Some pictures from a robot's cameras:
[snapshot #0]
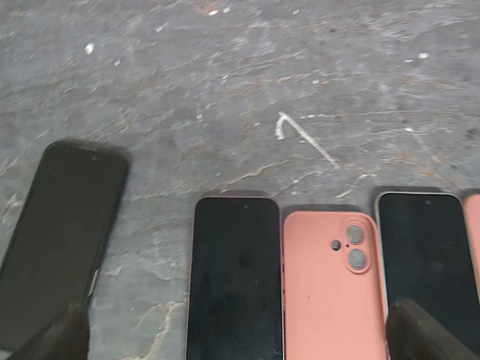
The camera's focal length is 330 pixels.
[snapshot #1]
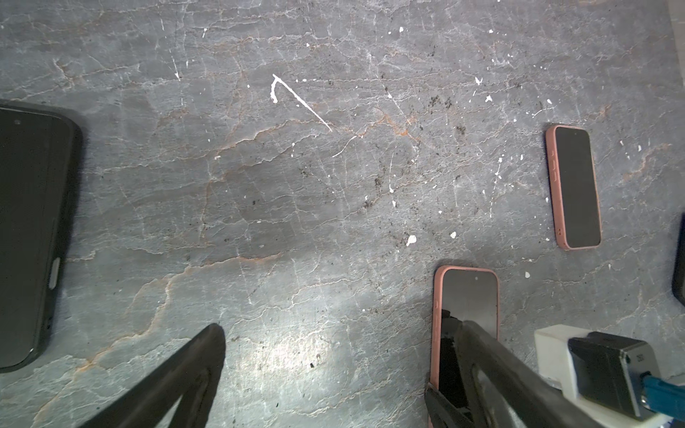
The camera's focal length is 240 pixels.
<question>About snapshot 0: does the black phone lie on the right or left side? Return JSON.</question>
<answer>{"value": "right"}</answer>
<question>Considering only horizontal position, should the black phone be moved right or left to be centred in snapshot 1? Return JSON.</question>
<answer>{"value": "left"}</answer>
